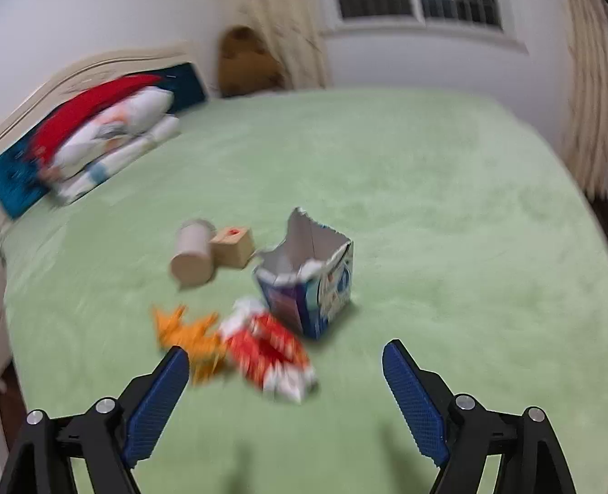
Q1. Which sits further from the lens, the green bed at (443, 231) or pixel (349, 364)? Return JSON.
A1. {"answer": "green bed at (443, 231)"}

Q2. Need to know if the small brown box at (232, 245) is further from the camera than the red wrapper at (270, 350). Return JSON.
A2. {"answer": true}

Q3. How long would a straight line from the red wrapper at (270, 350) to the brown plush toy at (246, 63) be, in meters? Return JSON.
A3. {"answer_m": 2.294}

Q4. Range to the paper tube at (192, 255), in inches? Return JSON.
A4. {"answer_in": 10.8}

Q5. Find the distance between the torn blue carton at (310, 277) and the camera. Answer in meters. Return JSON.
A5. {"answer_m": 0.177}

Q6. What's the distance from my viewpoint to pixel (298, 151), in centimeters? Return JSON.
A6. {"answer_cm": 59.7}

